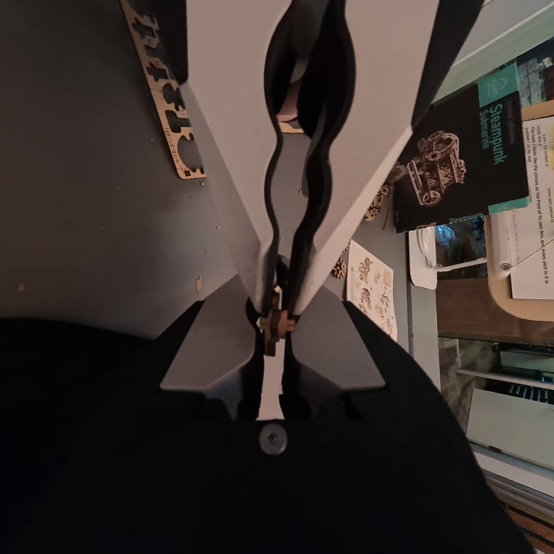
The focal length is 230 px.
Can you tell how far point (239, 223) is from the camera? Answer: 6.4 centimetres
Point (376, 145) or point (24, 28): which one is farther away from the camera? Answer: point (24, 28)
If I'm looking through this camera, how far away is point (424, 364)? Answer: 48.1 centimetres
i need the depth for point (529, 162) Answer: 36.2 centimetres
